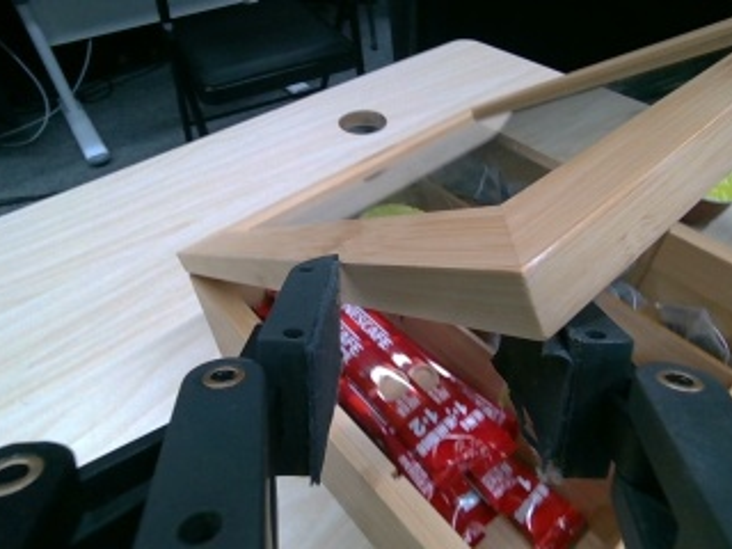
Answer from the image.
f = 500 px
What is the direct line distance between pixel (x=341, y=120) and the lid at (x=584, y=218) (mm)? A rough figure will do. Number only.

469

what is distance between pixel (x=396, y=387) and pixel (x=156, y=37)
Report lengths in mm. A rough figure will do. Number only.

2399

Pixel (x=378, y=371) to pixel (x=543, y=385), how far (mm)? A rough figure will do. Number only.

156

